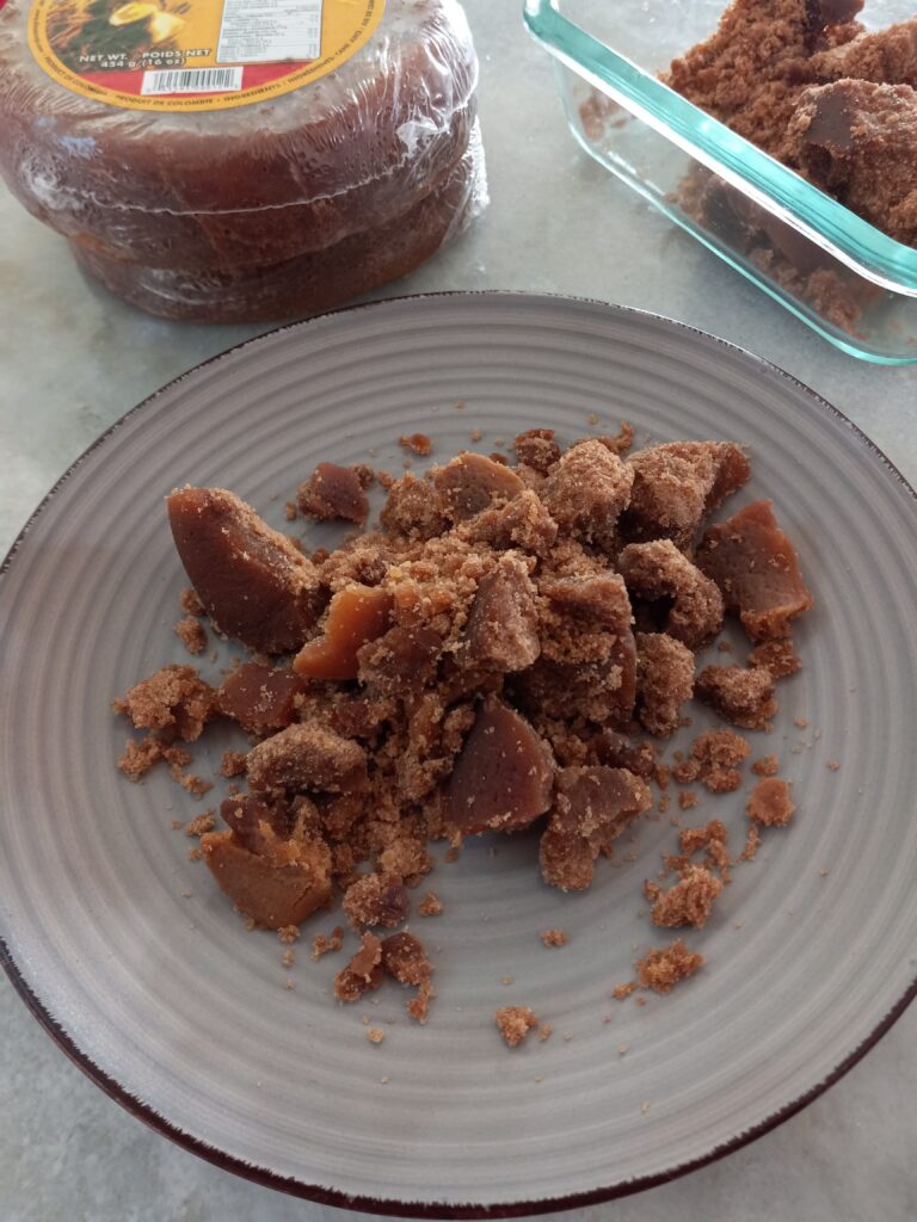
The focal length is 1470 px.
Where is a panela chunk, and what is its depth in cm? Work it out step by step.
Location: (245, 571)
Edges: (179, 492), (302, 642)
Span in the image = √((302 − 179)² + (642 − 492)²) = 194 px
Physical span ≈ 4.9 cm
Depth = focal length × physical span / span in the image = 1470 × 4.9 / 194 = 37.1 cm
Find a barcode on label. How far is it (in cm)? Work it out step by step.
Location: (191, 81)
Edges: (141, 86), (241, 79)
Span in the image = √((241 − 141)² + (86 − 79)²) = 100 px
Physical span ≈ 2.9 cm
Depth = focal length × physical span / span in the image = 1470 × 2.9 / 100 = 42.6 cm
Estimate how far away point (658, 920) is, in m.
0.336
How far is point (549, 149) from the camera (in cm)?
53.8
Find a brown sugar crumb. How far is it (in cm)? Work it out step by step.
Location: (674, 588)
Edges: (629, 544), (715, 633)
Span in the image = √((715 − 629)² + (633 − 544)²) = 124 px
Physical span ≈ 3.1 cm
Depth = focal length × physical span / span in the image = 1470 × 3.1 / 124 = 36.8 cm
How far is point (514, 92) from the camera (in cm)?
55.6
